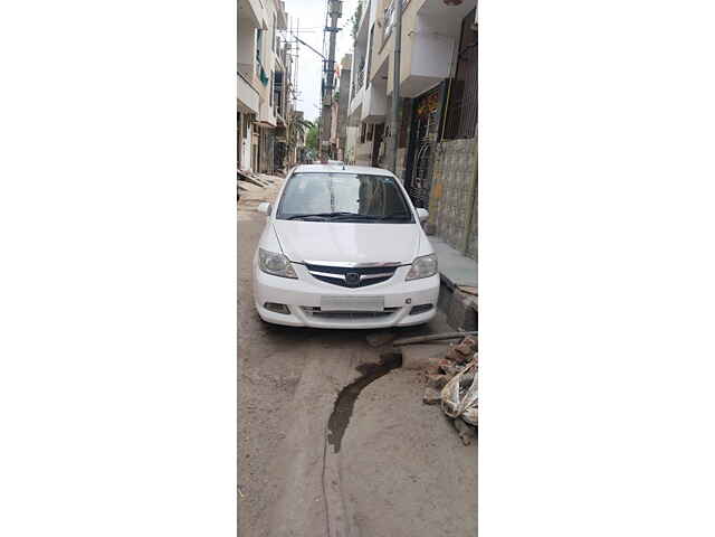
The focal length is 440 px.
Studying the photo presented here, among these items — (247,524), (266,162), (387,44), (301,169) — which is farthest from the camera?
(266,162)

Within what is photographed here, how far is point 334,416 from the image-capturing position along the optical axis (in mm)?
2775

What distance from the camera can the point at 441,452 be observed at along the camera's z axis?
2.38 meters

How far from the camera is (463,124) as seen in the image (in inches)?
313

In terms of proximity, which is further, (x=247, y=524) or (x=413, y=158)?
(x=413, y=158)

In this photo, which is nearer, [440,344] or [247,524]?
[247,524]

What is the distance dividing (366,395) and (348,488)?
3.10 feet

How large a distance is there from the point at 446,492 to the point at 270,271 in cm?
210

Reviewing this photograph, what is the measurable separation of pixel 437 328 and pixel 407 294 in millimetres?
848

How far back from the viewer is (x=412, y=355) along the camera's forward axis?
3.51 meters

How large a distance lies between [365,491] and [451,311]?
2.62m

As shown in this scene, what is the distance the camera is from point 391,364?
3533 millimetres

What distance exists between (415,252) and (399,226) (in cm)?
48

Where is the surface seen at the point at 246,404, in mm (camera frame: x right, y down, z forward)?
(-718, 877, 2826)

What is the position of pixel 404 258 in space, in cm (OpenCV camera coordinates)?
(39, -8, 361)

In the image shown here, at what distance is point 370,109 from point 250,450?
14.0 metres

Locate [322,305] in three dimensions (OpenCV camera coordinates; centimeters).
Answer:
(-27, 29, 340)

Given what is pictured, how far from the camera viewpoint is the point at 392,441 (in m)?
2.47

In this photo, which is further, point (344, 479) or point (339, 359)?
point (339, 359)

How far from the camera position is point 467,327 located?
159 inches

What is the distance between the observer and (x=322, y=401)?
2.93 meters

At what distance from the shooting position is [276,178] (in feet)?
93.0

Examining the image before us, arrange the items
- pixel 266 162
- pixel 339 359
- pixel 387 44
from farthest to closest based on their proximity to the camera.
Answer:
pixel 266 162 > pixel 387 44 > pixel 339 359
